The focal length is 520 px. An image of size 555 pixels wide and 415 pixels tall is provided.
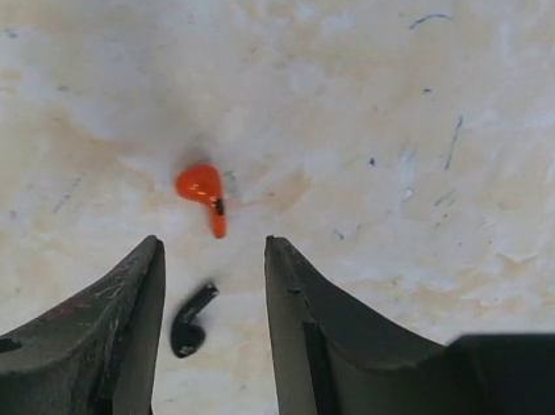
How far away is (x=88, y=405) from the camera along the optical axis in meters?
0.065

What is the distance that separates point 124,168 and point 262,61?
0.200 ft

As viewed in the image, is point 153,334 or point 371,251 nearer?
point 153,334

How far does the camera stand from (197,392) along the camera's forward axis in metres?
0.233

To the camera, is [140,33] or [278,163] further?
[278,163]

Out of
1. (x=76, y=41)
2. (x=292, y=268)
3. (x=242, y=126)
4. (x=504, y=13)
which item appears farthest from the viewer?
(x=504, y=13)

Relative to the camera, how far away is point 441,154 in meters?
0.225

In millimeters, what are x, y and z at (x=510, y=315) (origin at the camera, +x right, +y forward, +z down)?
(124, 291, 58)

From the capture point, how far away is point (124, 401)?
8.8cm

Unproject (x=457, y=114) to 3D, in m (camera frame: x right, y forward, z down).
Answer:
(0.074, 0.219, -0.039)

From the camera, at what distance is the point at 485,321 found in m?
0.285

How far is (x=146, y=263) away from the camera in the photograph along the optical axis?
116 millimetres

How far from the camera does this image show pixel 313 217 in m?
0.214

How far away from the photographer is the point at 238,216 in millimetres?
201

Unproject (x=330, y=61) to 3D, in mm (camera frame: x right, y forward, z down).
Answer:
(19, 187, -53)

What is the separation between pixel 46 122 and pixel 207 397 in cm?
14.3

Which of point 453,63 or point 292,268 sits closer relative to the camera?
point 292,268

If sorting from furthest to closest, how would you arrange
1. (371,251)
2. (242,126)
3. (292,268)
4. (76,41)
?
(371,251)
(242,126)
(76,41)
(292,268)

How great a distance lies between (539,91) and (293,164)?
116mm

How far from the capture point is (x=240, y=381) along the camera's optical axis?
0.239 metres

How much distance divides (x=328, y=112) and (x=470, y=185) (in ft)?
0.275

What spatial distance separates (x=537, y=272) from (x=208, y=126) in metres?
0.200
